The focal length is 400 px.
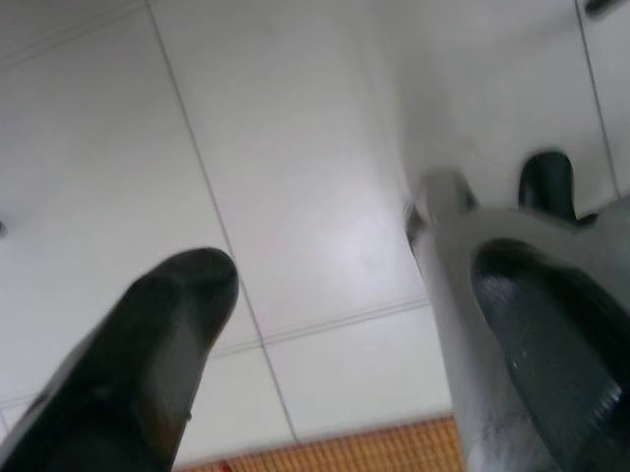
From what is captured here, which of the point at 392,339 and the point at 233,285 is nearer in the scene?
the point at 233,285

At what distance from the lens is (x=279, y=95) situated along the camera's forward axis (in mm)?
594

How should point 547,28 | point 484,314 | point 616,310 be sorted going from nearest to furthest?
point 616,310 → point 484,314 → point 547,28

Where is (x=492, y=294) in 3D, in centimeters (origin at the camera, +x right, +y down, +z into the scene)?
(4.0, 1.4, 9.2)

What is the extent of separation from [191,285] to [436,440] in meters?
0.741

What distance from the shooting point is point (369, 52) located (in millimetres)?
579

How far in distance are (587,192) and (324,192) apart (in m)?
0.389

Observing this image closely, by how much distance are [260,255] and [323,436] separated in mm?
336

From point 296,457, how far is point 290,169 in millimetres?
506

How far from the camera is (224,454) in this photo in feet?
2.348

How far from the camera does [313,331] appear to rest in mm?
671

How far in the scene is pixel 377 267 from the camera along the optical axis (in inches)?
24.90

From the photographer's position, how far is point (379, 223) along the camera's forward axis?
0.615m

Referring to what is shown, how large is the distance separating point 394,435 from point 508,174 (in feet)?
1.560

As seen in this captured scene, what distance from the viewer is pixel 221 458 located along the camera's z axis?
0.716 meters

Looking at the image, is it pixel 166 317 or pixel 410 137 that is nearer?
pixel 166 317

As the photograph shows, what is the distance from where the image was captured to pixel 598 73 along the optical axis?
563mm

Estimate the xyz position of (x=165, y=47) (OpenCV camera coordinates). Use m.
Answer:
(-0.230, -0.283, 0.602)

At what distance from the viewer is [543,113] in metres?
0.573

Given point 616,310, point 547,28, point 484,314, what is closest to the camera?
point 616,310

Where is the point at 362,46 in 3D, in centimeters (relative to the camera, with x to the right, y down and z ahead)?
(6.5, -27.3, 57.9)

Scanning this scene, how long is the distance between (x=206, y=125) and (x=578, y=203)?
571 millimetres

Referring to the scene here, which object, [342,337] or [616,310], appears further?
[342,337]
